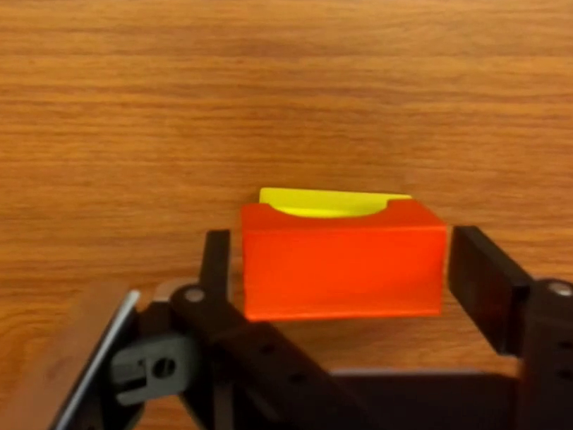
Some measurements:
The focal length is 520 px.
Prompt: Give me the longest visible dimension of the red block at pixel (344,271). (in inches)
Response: The physical length of the red block at pixel (344,271) comes to roughly 2.4 inches.

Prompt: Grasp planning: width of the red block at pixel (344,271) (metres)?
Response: The real-world width of the red block at pixel (344,271) is close to 0.030 metres.

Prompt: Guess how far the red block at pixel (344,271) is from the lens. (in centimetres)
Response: Relative to the camera, the red block at pixel (344,271) sits at a depth of 15.4 centimetres.

